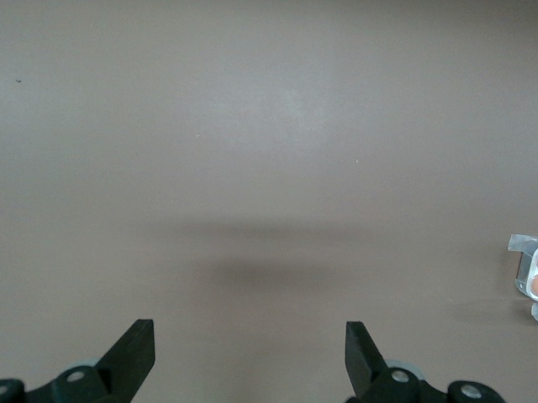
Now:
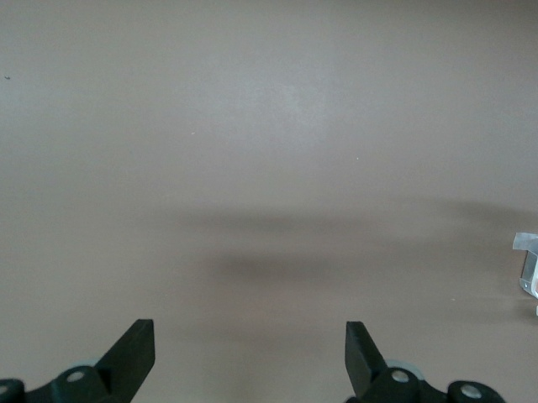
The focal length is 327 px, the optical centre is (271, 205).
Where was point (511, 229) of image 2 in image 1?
[507, 231]
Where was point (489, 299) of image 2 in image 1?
[486, 299]
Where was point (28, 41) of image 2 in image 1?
[39, 46]
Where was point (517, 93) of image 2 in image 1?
[510, 99]
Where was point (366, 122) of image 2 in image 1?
[365, 126]
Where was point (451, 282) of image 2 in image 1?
[449, 283]
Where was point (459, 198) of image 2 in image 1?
[456, 200]
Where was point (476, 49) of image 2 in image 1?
[471, 57]
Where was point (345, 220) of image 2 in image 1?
[346, 221]
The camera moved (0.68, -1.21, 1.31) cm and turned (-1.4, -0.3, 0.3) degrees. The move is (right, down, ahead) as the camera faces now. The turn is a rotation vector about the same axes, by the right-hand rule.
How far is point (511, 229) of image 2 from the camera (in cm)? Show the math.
Match in image 1: (507, 231)
Lens distortion: small
With the camera's turn undone = (507, 231) rotated by (1.4, 0.3, -0.3) degrees = (509, 222)
Shift in y = 222 - 229 = -7 px, too small to triangulate
Depth ≈ 55.3 cm
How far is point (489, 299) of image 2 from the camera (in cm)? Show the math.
Match in image 1: (486, 299)
Lens distortion: small
With the camera's turn undone = (486, 299) rotated by (1.4, 0.3, -0.3) degrees = (487, 290)
Shift in y = 290 - 299 = -9 px, too small to triangulate
Depth ≈ 57.4 cm
